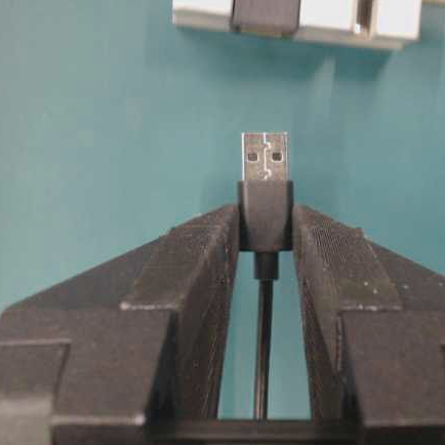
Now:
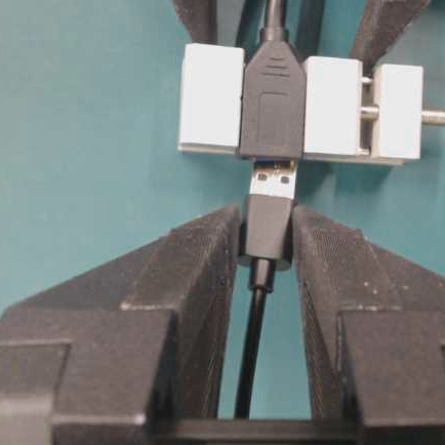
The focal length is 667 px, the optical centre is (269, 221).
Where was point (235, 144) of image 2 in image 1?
[228, 12]
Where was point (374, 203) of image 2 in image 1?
[372, 89]
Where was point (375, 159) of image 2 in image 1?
[374, 39]
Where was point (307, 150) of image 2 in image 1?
[303, 24]
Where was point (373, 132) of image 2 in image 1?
[372, 10]
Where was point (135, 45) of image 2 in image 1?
out of view
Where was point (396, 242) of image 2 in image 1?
[393, 129]
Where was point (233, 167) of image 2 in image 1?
[228, 47]
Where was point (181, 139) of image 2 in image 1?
[175, 5]
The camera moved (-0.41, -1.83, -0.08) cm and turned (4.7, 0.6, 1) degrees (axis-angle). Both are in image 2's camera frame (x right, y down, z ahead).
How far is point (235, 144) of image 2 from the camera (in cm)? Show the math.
Match in image 1: (228, 12)
Lens distortion: small
With the camera's turn undone = (228, 12) rotated by (-4.7, -0.6, -1) degrees = (219, 71)
Shift in y = 71 − 144 = -73 px
Pixels from centre = 71 − 221 = -150 px
Depth = (focal length × move down − pixels from centre × move ahead) ÷ shift = (667 × (-1.83) − (-150) × (-0.08)) ÷ (-73) = (-1220.61 − 12) ÷ (-73) = -1232.61 ÷ (-73) = 16.9 cm
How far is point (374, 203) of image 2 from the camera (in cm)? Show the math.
Match in image 1: (372, 89)
Lens distortion: small
With the camera's turn undone = (372, 89) rotated by (-4.7, -0.6, -1) degrees = (362, 144)
Shift in y = 144 − 203 = -59 px
Pixels from centre = 144 − 221 = -77 px
Depth = (focal length × move down − pixels from centre × move ahead) ÷ shift = (667 × (-1.83) − (-77) × (-0.08)) ÷ (-59) = (-1220.61 − 6.16) ÷ (-59) = -1226.77 ÷ (-59) = 20.8 cm
